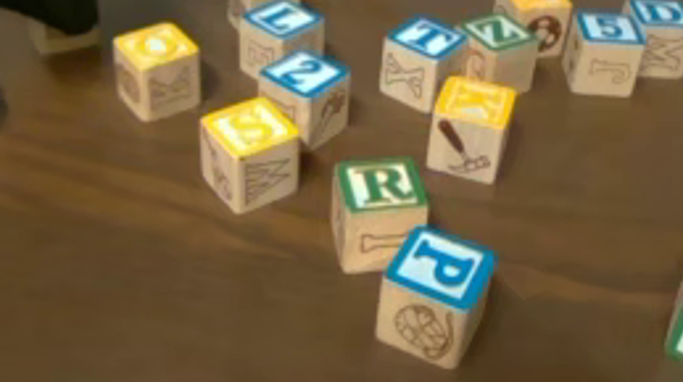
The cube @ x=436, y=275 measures 3.2 cm across.
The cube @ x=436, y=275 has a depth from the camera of 27.8 cm.
